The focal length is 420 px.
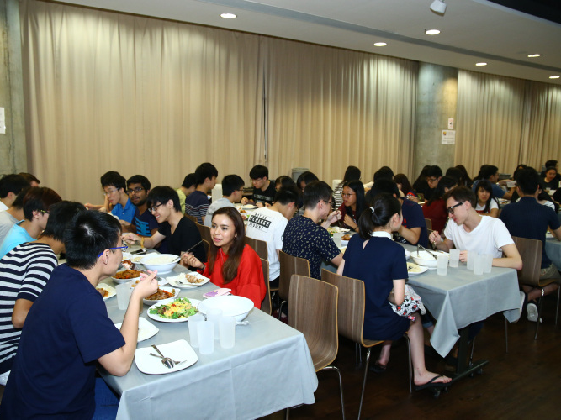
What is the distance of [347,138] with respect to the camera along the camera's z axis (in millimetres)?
8802

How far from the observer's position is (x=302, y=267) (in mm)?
2982

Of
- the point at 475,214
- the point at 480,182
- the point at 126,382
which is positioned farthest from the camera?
the point at 480,182

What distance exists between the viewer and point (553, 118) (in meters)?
13.0

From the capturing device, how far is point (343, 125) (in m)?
8.71

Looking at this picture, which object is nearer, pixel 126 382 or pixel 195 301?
pixel 126 382

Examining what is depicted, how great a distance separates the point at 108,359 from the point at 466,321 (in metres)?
2.19

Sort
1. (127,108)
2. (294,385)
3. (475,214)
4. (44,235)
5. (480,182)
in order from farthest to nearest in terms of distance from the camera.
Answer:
(127,108) > (480,182) > (475,214) > (44,235) > (294,385)

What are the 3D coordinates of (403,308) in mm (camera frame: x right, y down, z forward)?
(768, 618, 2638)

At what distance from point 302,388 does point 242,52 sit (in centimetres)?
642

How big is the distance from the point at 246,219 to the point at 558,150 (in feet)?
41.6

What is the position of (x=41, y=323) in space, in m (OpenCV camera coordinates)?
(-0.86, 0.41, 1.51)

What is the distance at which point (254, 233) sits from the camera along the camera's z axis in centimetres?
379

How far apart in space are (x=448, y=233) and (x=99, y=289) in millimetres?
2744

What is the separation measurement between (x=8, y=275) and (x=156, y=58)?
17.1 ft

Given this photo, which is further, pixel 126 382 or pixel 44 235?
pixel 44 235

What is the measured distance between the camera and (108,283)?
2.72 m

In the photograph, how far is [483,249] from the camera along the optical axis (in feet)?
10.9

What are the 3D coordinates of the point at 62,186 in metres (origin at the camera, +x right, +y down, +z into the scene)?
(-3.08, -0.33, 5.91)

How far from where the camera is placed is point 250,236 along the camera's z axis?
3898mm

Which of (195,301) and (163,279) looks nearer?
(195,301)

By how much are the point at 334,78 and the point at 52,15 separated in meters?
4.99

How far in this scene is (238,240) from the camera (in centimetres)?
264
